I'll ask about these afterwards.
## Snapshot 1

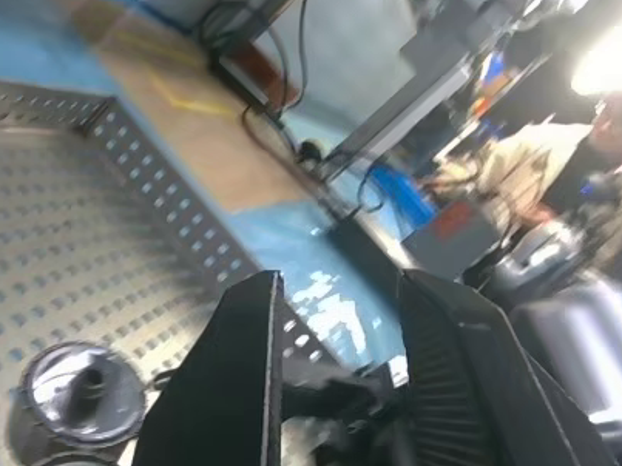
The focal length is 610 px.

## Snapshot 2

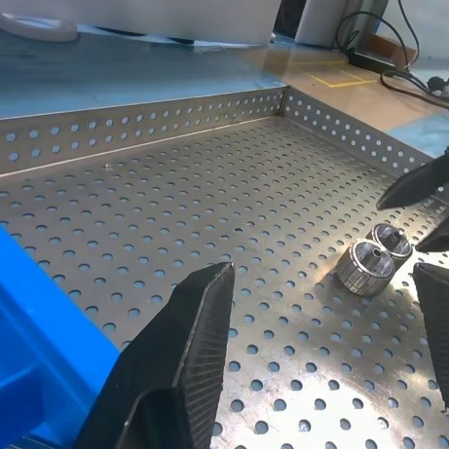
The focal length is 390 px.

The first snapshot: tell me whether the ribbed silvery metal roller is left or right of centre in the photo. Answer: Left.
